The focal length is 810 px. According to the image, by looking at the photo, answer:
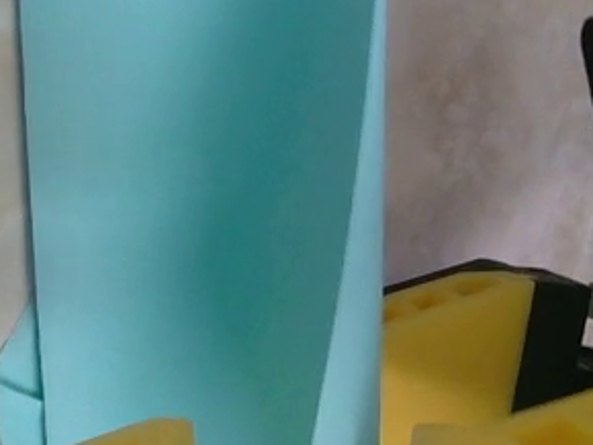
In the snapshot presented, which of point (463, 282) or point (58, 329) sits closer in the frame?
point (58, 329)

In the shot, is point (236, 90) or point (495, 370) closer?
point (236, 90)

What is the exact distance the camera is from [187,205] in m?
0.14

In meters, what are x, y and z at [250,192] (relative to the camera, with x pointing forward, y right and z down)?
(0.147, -0.008, -0.006)

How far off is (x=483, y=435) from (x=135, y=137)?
6.9 cm

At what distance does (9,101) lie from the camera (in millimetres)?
106

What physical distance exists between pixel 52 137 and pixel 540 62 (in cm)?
20.3

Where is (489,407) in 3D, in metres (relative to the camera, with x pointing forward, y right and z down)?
(0.173, 0.041, 0.039)

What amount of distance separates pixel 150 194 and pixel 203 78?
22mm

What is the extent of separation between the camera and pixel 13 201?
0.11 metres

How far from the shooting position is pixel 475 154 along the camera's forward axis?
0.24 meters

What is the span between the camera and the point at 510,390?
0.17 metres

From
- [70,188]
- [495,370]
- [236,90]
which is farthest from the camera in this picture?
[495,370]

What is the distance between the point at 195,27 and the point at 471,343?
0.286ft

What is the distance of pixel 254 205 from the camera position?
0.15 meters

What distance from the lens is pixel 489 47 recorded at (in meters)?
0.23

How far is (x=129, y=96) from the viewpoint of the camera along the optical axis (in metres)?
0.12

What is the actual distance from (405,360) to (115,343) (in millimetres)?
62

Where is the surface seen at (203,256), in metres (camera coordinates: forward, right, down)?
(0.142, -0.016, 0.006)

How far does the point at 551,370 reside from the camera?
6.97 inches

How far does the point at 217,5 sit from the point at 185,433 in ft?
0.24

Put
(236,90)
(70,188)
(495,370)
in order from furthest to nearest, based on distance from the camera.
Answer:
(495,370), (236,90), (70,188)
